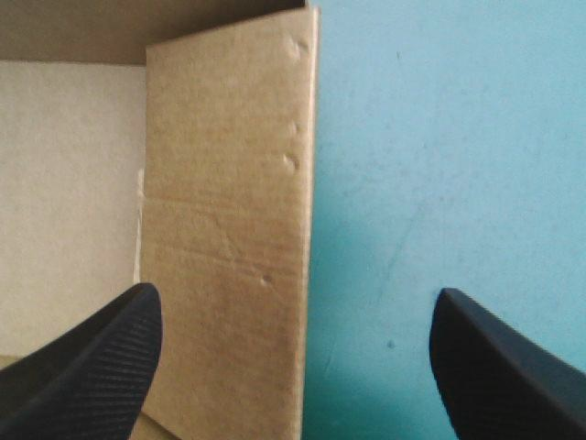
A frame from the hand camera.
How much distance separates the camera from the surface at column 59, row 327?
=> 26 cm.
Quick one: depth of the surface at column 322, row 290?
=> 26 cm.
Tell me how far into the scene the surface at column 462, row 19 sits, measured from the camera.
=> 26 cm.
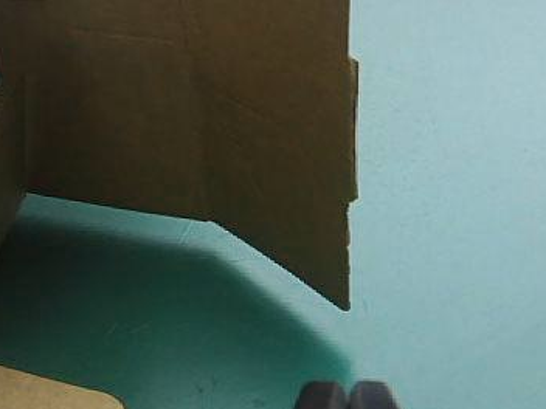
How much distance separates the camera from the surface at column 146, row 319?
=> 36 cm.
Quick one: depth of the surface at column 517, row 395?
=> 31 cm.
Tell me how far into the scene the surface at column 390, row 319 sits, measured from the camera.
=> 34 cm.
